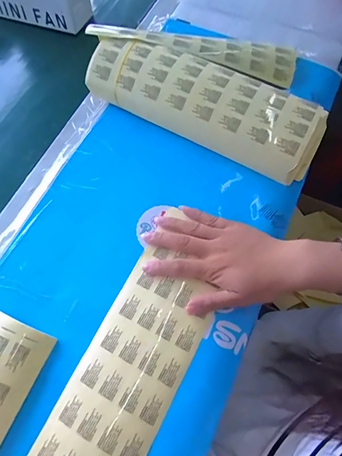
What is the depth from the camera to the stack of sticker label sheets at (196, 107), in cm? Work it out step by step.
Edges: (86, 27), (322, 138)
Real size parallel to the image plane ≈ 35.9 cm
Apparent size = √((322 - 86)² + (138 - 27)²) = 261 px
Focal length ≈ 320 px
Depth = focal length · real size / apparent size = 320 · 35.9 / 261 = 44.0 cm
